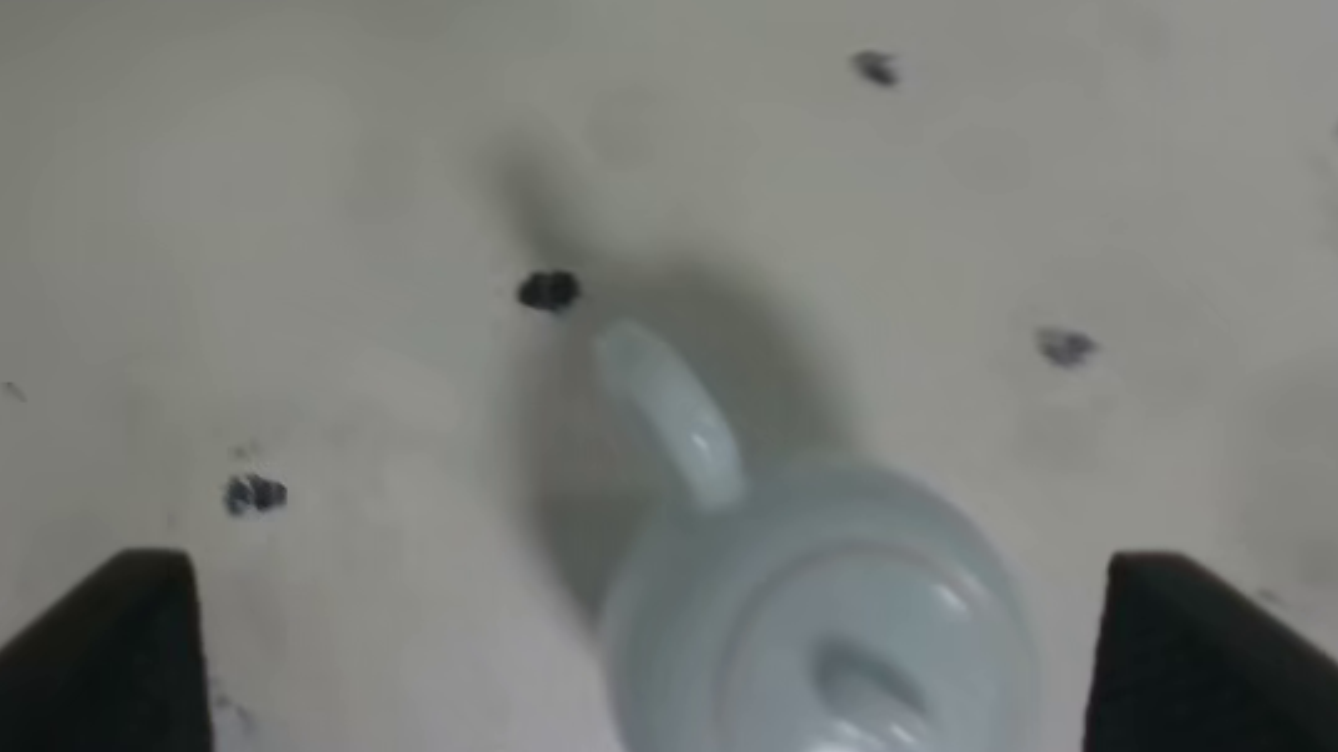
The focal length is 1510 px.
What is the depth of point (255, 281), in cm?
30.4
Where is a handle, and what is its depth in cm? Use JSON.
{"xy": [647, 378], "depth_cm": 31.9}
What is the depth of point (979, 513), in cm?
33.4
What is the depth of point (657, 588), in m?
0.309
